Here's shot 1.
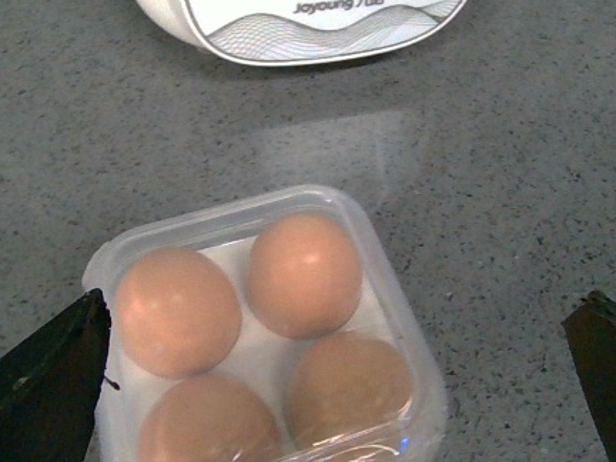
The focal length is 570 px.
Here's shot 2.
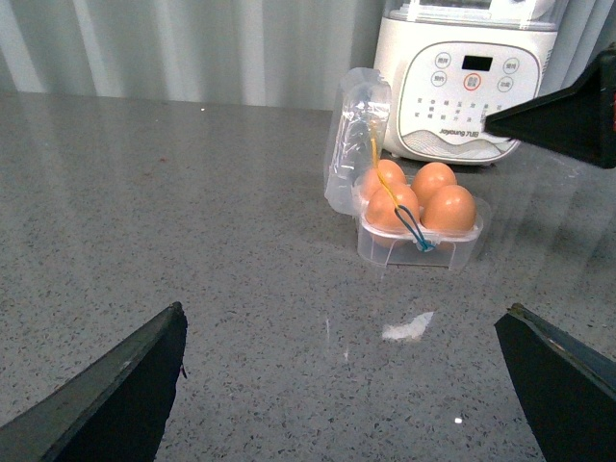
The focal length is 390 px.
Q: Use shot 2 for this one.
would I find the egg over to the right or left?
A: Right.
